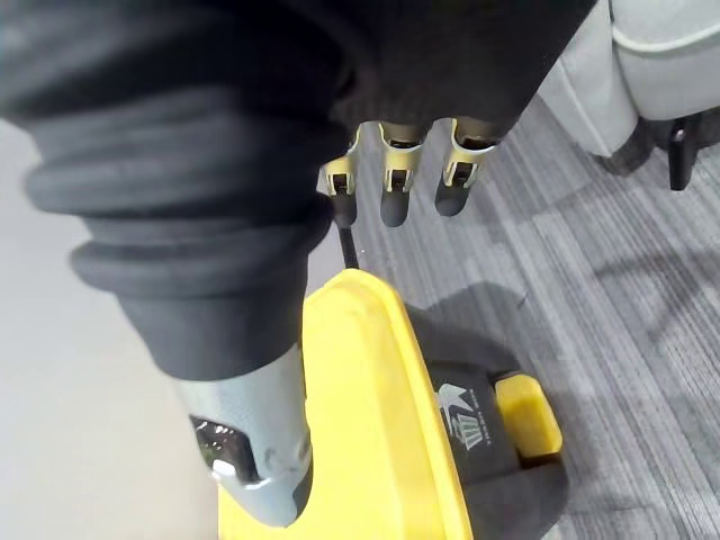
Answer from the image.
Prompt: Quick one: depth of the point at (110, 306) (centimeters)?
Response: The camera is 44.9 cm from the point at (110, 306).

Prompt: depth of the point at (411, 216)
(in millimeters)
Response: 824 mm.

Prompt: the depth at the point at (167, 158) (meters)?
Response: 0.040 m.

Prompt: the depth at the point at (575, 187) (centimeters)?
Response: About 57.8 cm from the camera.

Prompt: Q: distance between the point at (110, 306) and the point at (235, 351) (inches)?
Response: That's roughly 19.7 in.

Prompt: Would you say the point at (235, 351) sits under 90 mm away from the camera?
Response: yes

